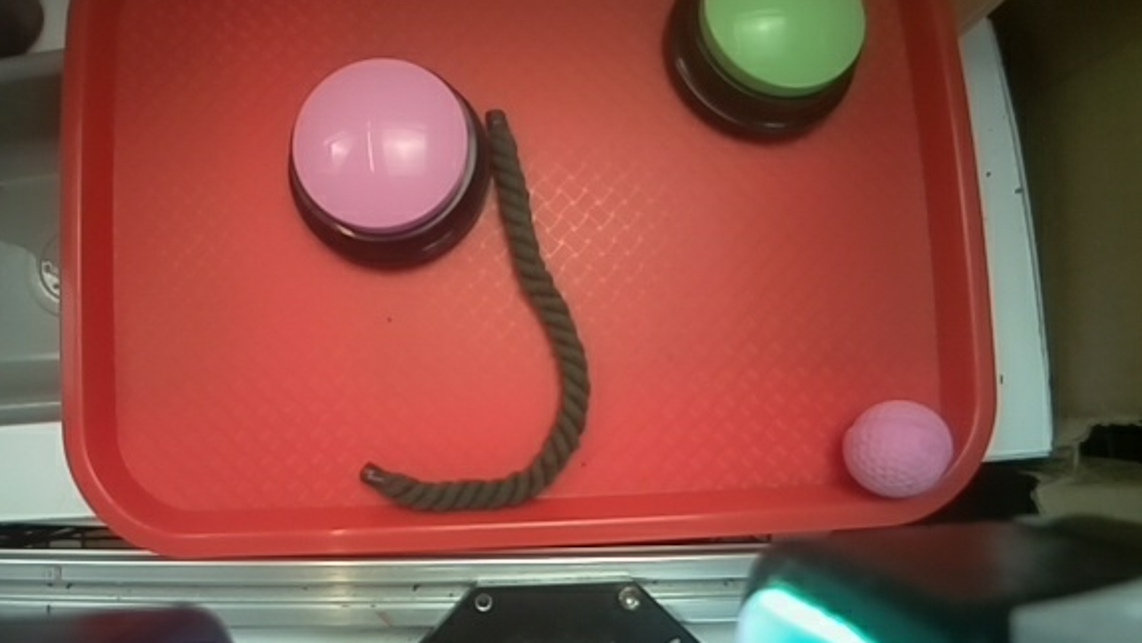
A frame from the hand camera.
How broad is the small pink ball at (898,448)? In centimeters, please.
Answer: 4.2
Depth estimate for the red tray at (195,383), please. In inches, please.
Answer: 11.5
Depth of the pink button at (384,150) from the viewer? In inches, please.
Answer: 10.3
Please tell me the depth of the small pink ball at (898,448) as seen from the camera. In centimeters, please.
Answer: 25.9
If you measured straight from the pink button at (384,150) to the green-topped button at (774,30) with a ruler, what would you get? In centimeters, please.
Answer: 16.8
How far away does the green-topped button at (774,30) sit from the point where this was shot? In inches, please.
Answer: 10.3
